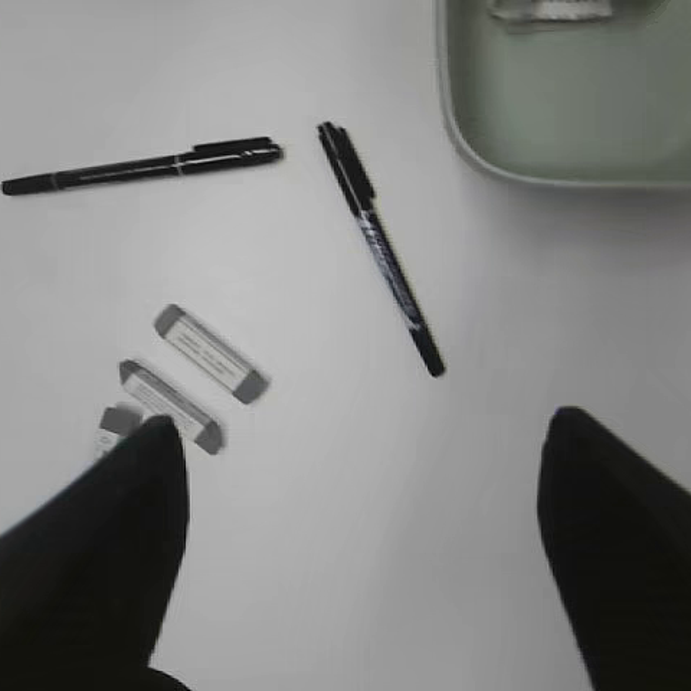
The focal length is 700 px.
Along the direction of approach, how far does the eraser near column 192, row 339 lie ahead of the tips?
[A] 22.2 cm
[B] 11.5 cm
[C] 3.1 cm
[D] 5.9 cm
[A]
What's the forward offset of the pen near column 359, row 190 from the fingertips along the tool axis?
[A] 12.7 cm
[B] 3.5 cm
[C] 24.4 cm
[D] 6.6 cm
[C]
Should the jaws be shifted right to match up with the eraser near column 192, row 339?
[A] No
[B] Yes
[A]
